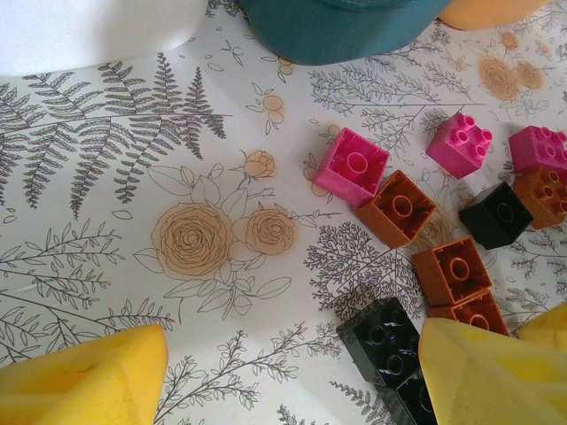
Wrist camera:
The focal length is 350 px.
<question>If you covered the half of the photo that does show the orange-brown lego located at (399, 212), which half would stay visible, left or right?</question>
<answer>Left.</answer>
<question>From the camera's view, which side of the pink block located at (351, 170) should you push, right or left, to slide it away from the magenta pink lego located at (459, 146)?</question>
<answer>Right.</answer>
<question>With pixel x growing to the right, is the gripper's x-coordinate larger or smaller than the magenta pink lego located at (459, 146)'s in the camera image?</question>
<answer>Smaller.</answer>
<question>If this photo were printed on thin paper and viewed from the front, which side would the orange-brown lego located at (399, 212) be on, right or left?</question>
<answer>Right.</answer>
